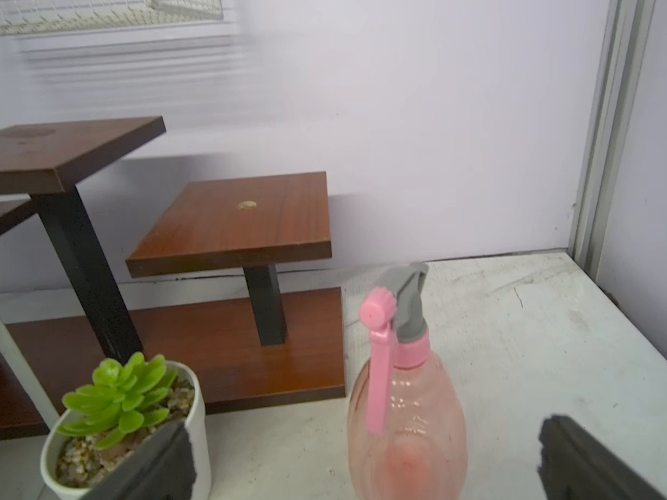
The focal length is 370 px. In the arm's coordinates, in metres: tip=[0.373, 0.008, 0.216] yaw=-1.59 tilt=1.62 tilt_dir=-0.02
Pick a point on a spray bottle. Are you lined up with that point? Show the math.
Spray bottle: at (403, 448)
Where the gripper would land if lowered straight down: below the picture
Error right in the picture ≈ 0.014 m
Error up in the picture ≈ 0.089 m
Picture right, in the arm's axes = (cos(yaw), sin(yaw)) = (cos(-1.59), sin(-1.59)) = (-0.019, -1.000)
Picture up, in the arm's axes = (-sin(yaw), cos(yaw)) = (1.000, -0.019)
Move = error right × picture right + error up × picture up = 0.014 × (-0.019, -1.000) + 0.089 × (1.000, -0.019) = (0.089, -0.016) m
Target = tip + move = (0.373, 0.008) + (0.089, -0.016) = (0.462, -0.008) m
Distance to move = √(0.089² + (-0.016)²) = 0.090 m
Lined up (within 0.02 m)? 0.090 ≥ 0.02, so no
